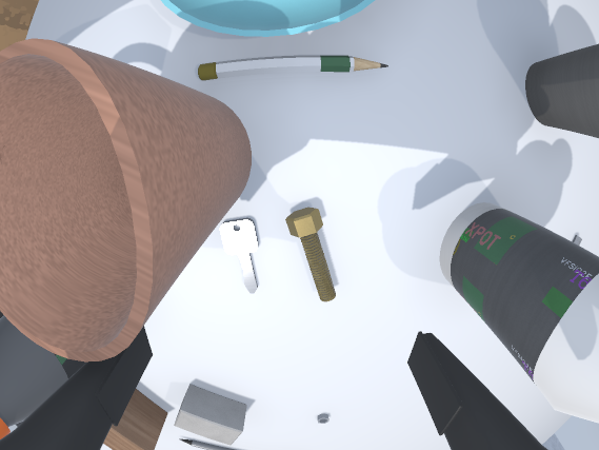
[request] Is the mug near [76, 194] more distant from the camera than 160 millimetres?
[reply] no
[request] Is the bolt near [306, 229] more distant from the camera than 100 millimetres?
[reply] yes
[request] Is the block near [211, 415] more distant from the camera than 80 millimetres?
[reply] yes
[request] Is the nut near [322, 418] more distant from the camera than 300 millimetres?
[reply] no
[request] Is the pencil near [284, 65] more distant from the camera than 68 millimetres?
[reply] yes
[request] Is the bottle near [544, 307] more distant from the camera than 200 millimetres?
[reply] no
